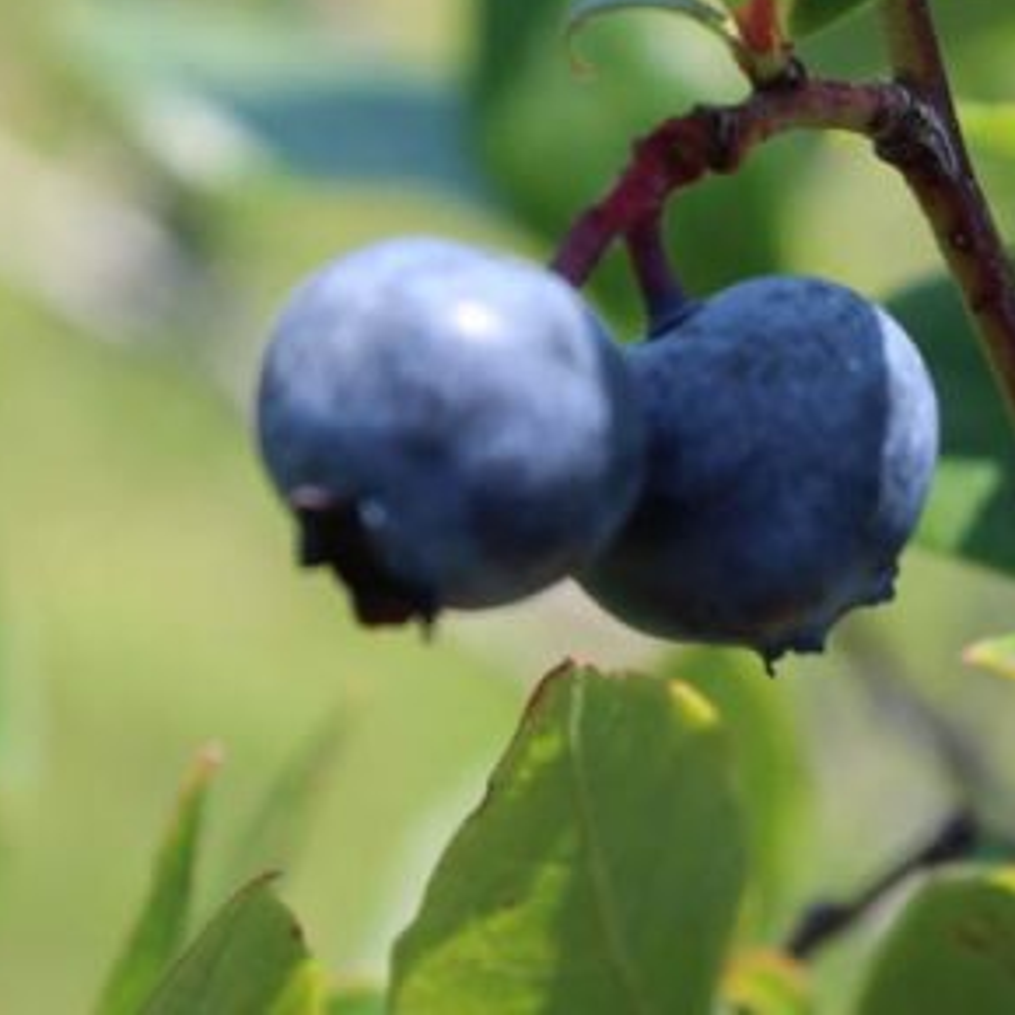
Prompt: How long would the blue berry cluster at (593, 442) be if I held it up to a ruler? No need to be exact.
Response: 25 mm

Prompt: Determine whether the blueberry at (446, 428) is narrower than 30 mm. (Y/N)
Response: Y

